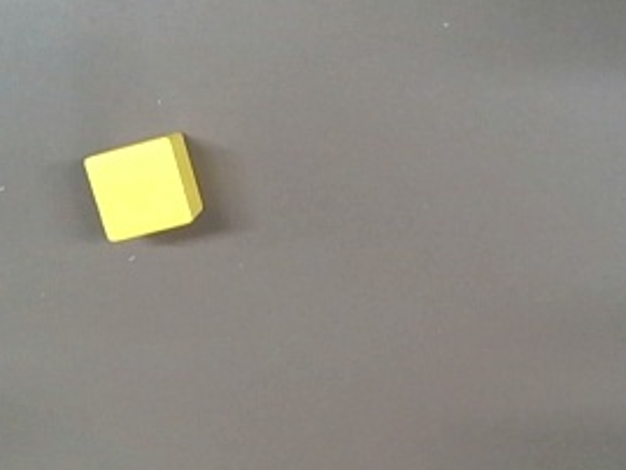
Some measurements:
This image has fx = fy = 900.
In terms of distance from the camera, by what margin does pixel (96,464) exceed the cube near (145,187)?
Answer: 3.0 inches
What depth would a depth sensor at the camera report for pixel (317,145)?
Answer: 21.3 inches
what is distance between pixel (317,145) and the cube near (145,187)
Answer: 4.2 inches
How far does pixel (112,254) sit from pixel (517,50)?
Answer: 10.6 inches
